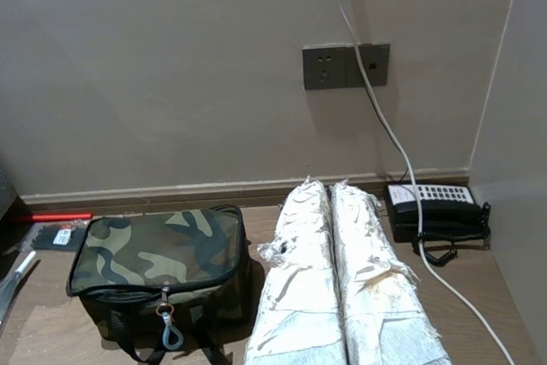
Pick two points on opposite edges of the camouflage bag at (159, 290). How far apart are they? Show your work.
Actual span ≈ 28.8 cm
Endpoints: (158, 213), (160, 359)
Apparent span = sqrt((160 - 158)^2 + (359 - 213)^2) = 146 px
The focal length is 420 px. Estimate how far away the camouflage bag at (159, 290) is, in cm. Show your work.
Depth = focal length * actual span / apparent span = 420 * 28.8 / 146 = 82.8 cm
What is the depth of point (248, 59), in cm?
85.7
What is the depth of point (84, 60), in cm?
85.4
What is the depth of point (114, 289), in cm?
74.2
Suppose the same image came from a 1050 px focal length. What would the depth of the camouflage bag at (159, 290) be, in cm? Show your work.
Depth = focal length * actual span / apparent span = 1050 * 28.8 / 146 = 207.1 cm
